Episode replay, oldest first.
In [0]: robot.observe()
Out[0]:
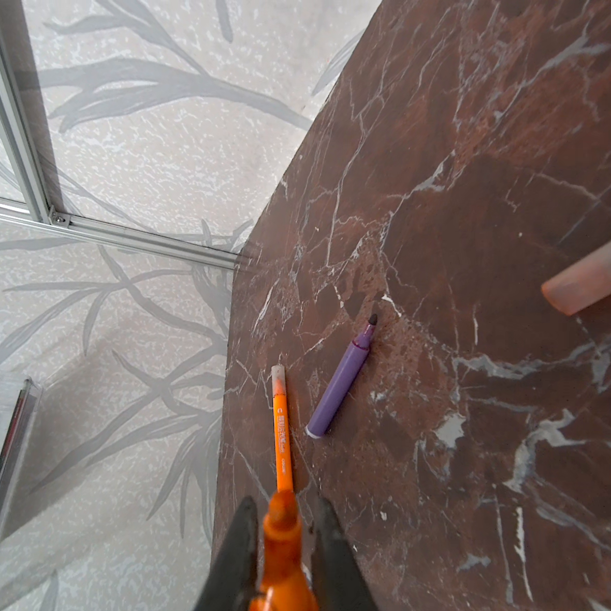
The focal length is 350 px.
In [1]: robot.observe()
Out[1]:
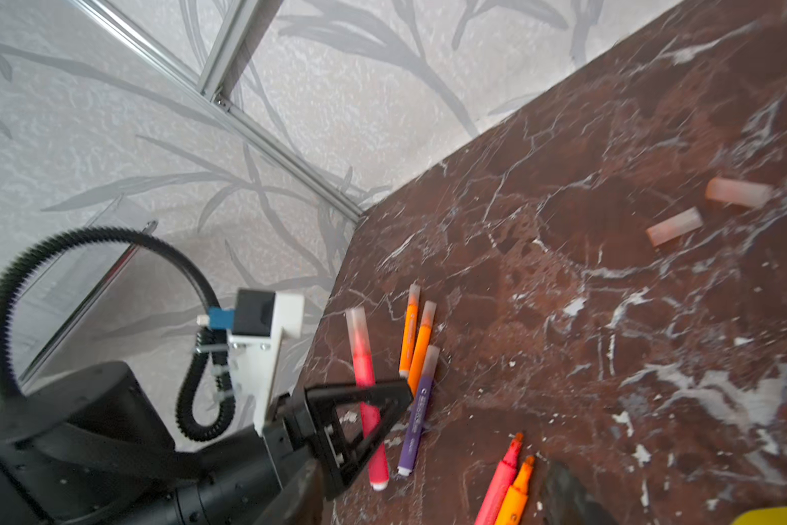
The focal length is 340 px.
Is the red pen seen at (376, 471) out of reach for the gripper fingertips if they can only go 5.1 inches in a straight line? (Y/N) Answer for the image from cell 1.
Y

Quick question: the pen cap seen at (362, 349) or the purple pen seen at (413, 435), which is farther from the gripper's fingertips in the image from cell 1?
purple pen

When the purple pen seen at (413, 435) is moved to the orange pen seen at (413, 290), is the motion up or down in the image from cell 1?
up

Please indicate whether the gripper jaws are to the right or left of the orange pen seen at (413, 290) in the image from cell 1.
right

